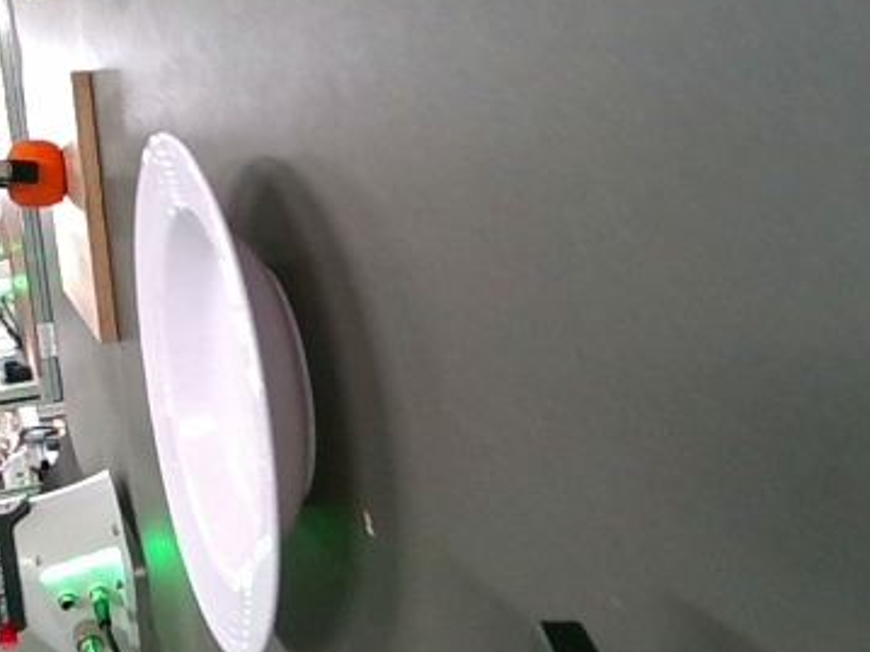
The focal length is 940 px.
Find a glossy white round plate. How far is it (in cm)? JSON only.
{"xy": [229, 386], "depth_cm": 42.5}
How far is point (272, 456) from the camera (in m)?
0.292
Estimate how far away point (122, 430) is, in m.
0.876
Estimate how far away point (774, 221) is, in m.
0.142
